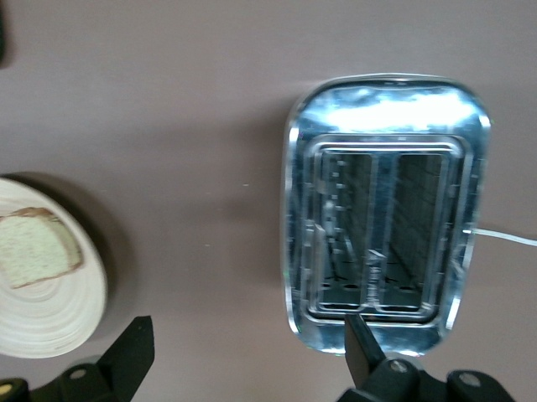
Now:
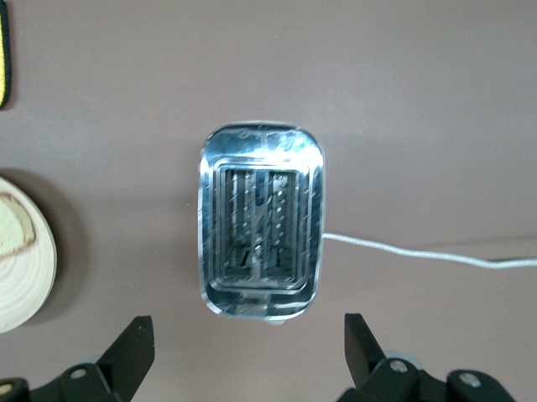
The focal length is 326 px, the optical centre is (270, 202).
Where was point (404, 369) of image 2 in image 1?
on the gripper
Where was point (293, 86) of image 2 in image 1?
[394, 13]
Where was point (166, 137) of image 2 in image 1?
[214, 97]
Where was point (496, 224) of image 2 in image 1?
out of view
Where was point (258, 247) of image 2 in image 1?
[374, 268]
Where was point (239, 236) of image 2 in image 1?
[344, 249]
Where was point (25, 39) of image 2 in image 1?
out of view
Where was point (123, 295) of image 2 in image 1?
[172, 292]
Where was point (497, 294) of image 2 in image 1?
out of view
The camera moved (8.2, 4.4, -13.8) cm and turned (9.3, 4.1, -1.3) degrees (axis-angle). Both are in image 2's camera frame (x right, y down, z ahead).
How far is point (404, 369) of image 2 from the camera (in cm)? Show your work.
Match in image 1: it moves with the camera, so can't triangulate
Depth by eye ≈ 10.2 cm
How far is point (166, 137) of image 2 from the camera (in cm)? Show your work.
Match in image 1: (214, 97)
Lens distortion: small
Corrected for the turn = (214, 97) rotated by (-9.3, -4.1, 1.3) degrees = (194, 150)
Parallax in x = 194 − 166 = 28 px
Pixels from centre = 194 − 270 = -76 px
Depth = (focal length × move right − pixels from centre × move ahead) ÷ parallax = (326 × 8.2 − (-76) × (-13.8)) ÷ 28 = (2673.2 − 1048.8) ÷ 28 = 1624.4 ÷ 28 = 58.0 cm
